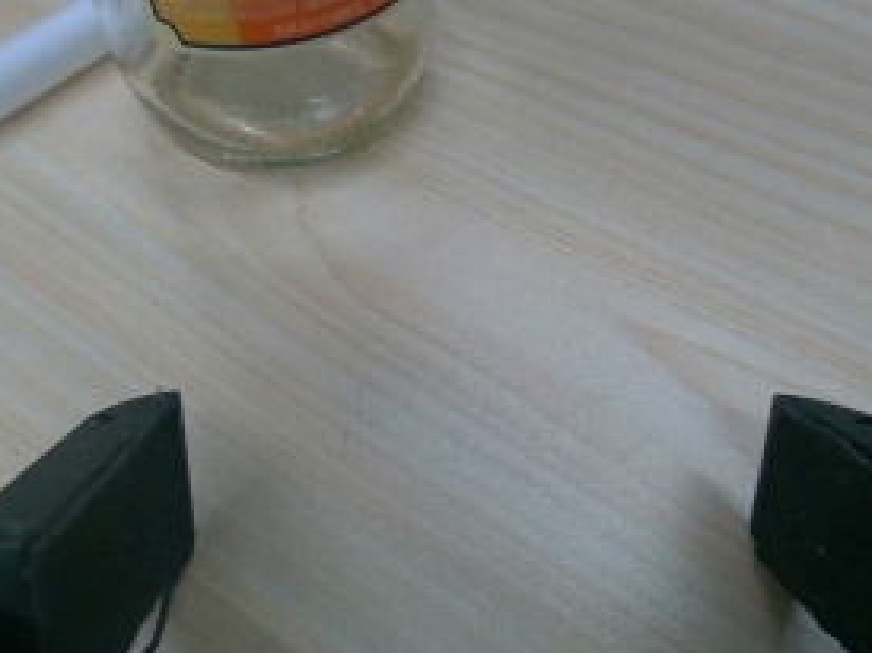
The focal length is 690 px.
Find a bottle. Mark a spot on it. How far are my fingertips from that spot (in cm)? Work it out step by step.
Where the fingertips would meet: pixel (464, 422), depth ≈ 11.2 cm
Bottle: pixel (272, 81), depth ≈ 11.4 cm
Forward = object depth - fingertip depth = 11.4 - 11.2 = 0.2 cm
Right of the fingertips ≈ -3.2 cm
Down from the fingertips ≈ -5.6 cm
Total distance = sqrt(forward^2 + right^2 + down^2) = sqrt(0.2^2 + (-3.2)^2 + (-5.6)^2) = 6.5 cm
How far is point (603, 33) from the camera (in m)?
0.15
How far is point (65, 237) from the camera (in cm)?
12.6
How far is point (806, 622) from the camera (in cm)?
9.4
